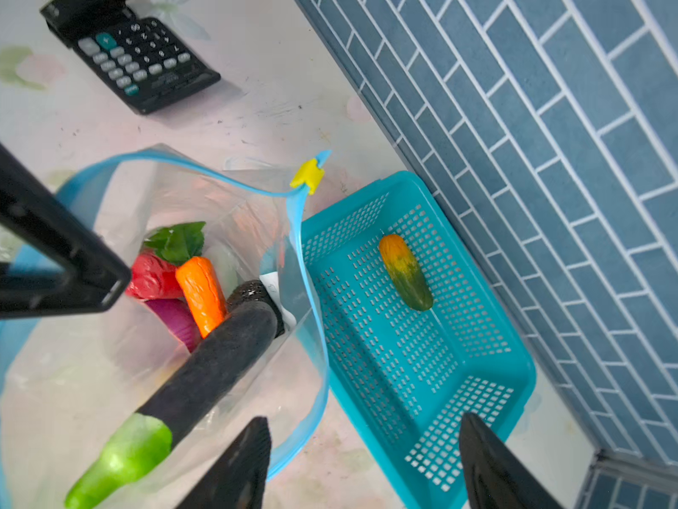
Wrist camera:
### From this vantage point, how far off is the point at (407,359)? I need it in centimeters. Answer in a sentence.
The picture puts the point at (407,359) at a depth of 44.7 centimeters.

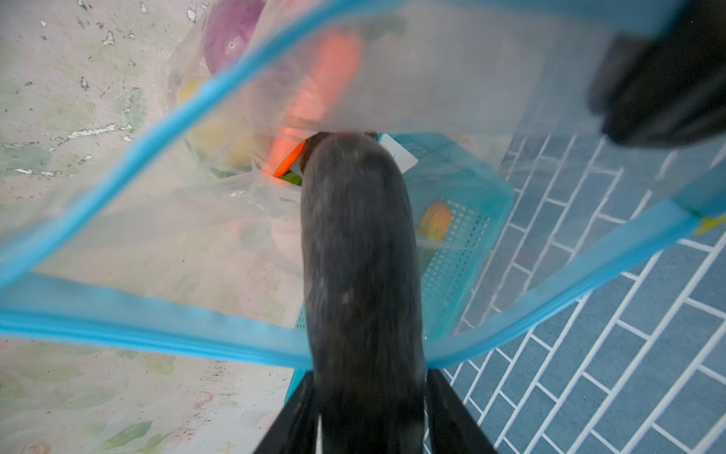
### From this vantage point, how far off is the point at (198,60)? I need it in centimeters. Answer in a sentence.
The picture puts the point at (198,60) at a depth of 22.8 centimeters.

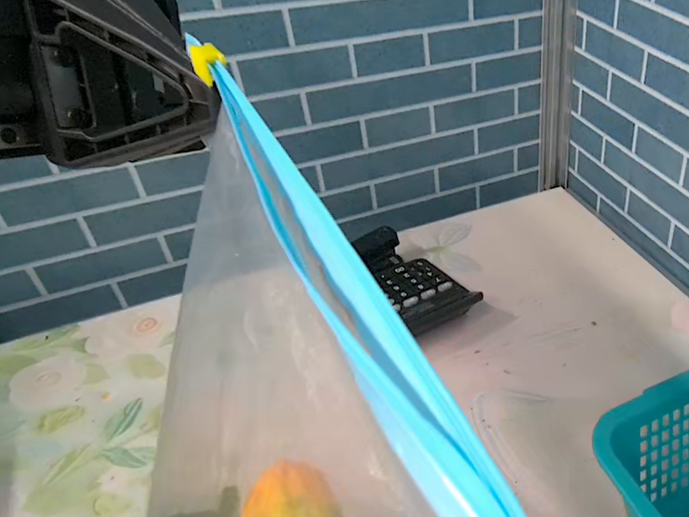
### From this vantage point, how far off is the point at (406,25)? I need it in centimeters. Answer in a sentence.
The picture puts the point at (406,25) at a depth of 76.5 centimeters.

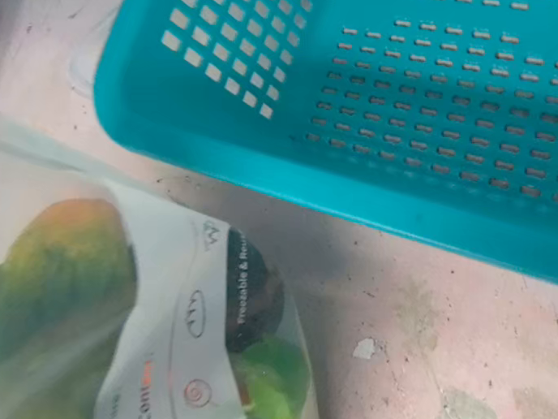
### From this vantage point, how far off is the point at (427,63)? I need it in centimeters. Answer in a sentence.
The picture puts the point at (427,63) at a depth of 28.9 centimeters.

